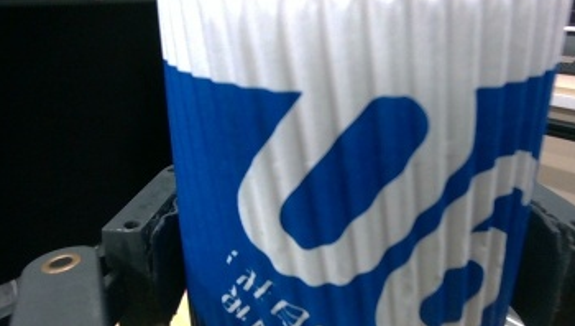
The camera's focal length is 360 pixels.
the point at (549, 256) camera depth: 6.6 cm.
straight-line distance the point at (18, 73) to the blue cup seen at (352, 206): 118.7 cm.
the point at (69, 226) camera depth: 126.8 cm.
